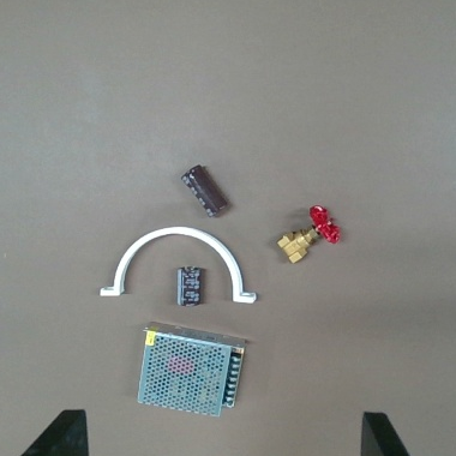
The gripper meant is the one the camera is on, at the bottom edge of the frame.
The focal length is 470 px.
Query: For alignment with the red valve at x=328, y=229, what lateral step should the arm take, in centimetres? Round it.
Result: right 10 centimetres
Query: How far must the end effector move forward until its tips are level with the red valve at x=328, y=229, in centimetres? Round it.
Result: 39 centimetres
